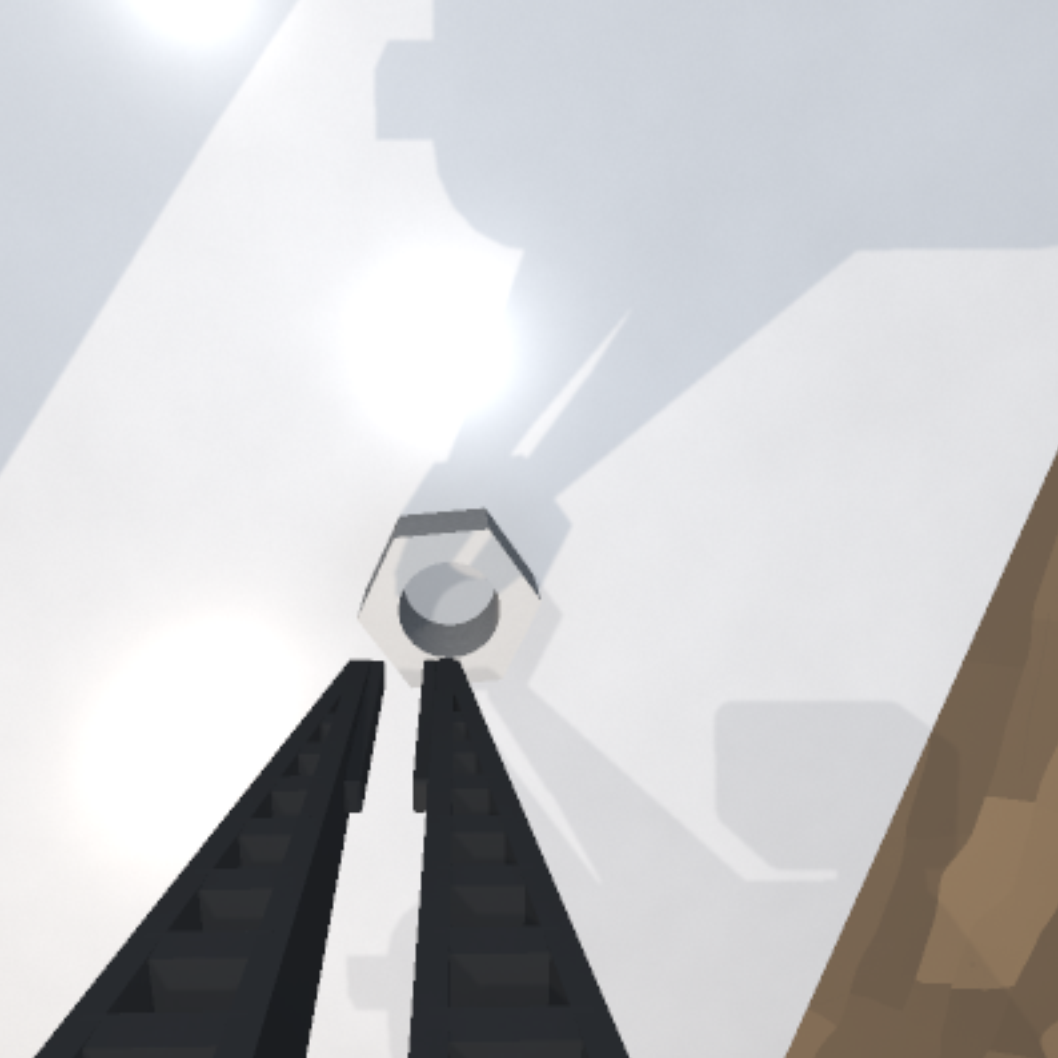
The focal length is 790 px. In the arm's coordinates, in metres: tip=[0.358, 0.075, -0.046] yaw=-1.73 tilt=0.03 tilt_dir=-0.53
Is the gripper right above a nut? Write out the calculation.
Nut: pixel (467, 638)
Spot straight below the gripper: (413, 603)
Offset right in the image ≈ 0.012 m
Offset up in the image ≈ -0.004 m
Image right, in the arm's axes = (cos(yaw), sin(yaw)) = (cos(-1.73), sin(-1.73)) = (-0.159, -0.987)
Image up, in the arm's axes = (-sin(yaw), cos(yaw)) = (0.987, -0.159)
Move = offset right × image right + offset up × image up = 0.012 × (-0.159, -0.987) + (-0.004) × (0.987, -0.159) = (-0.006, -0.011) m
Target = tip + move = (0.358, 0.075) + (-0.006, -0.011) = (0.352, 0.064) m
Length of the move = √((-0.006)² + (-0.011)²) = 0.013 m
Lined up (within 0.02 m)? 0.013 < 0.02, so yes
